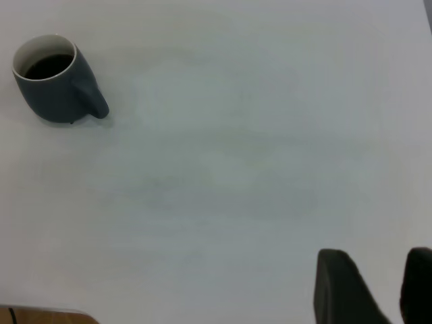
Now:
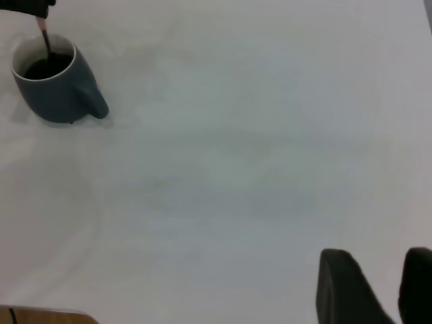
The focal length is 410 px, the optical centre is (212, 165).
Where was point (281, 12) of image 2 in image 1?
[282, 12]
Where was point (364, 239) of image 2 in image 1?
[364, 240]
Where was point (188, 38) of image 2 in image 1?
[189, 38]
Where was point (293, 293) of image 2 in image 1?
[293, 294]
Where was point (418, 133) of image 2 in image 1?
[419, 133]
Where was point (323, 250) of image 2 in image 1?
[321, 250]
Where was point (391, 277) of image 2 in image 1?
[391, 278]
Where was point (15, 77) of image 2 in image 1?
[16, 76]
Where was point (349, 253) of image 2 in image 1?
[346, 253]
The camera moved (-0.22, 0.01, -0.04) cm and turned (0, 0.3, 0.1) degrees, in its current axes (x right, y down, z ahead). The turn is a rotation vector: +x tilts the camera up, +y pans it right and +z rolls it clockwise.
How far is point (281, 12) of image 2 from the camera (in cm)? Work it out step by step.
In image 1: (282, 12)
Lens distortion: small
With the camera's turn undone = (282, 12) rotated by (0, -0.3, -0.1) degrees = (280, 12)
Shift in x = 280 - 281 = -1 px, too small to triangulate
Depth ~ 67.0 cm
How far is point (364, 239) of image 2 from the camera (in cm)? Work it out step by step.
In image 1: (364, 240)
Lens distortion: small
With the camera's turn undone = (364, 240) rotated by (0, -0.3, -0.1) degrees = (362, 240)
Shift in x = 362 - 364 = -2 px, too small to triangulate
Depth ~ 49.0 cm
